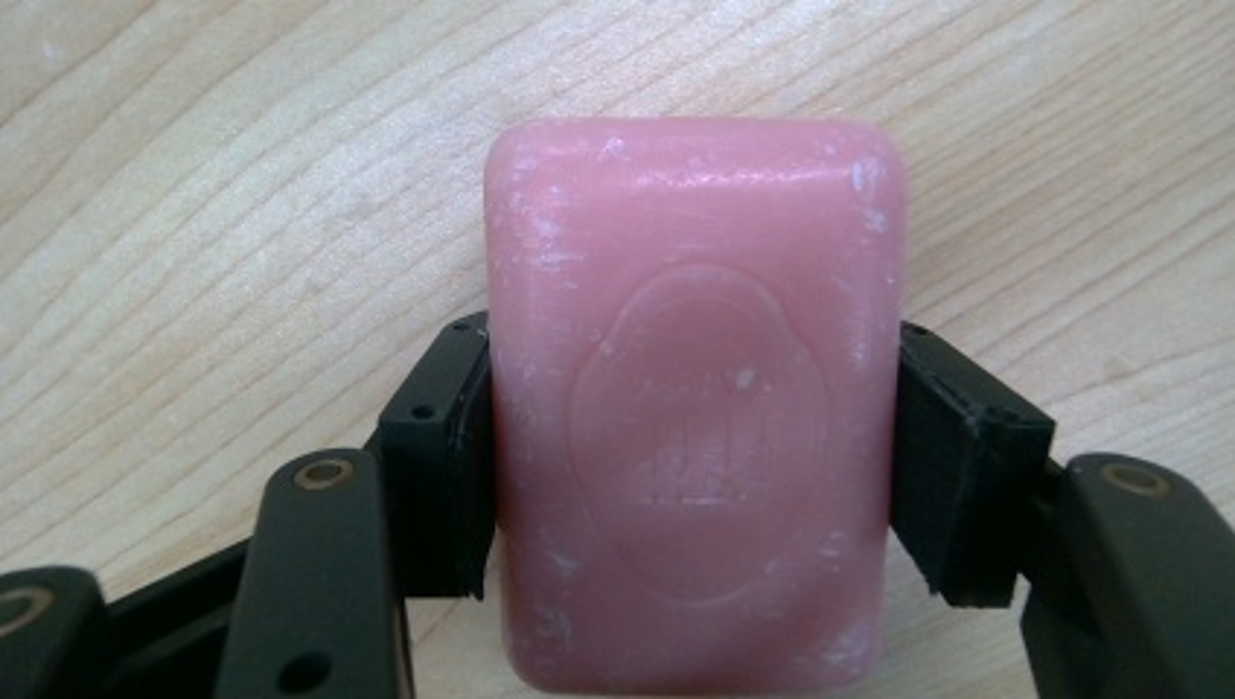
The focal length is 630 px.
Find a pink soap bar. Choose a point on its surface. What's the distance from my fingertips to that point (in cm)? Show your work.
Where the fingertips would meet: at (674, 361), depth ≈ 11.2 cm
Pink soap bar: at (697, 237), depth ≈ 6.7 cm
Forward = object depth − fingertip depth = 6.7 − 11.2 = -4.5 cm
Right of the fingertips ≈ -0.1 cm
Down from the fingertips ≈ -1.4 cm
Straight-line distance = √(forward² + right² + down²) = √((-4.5)² + (-0.1)² + (-1.4)²) = 4.7 cm
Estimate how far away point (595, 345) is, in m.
0.069
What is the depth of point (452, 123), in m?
0.102
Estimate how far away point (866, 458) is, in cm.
7.4
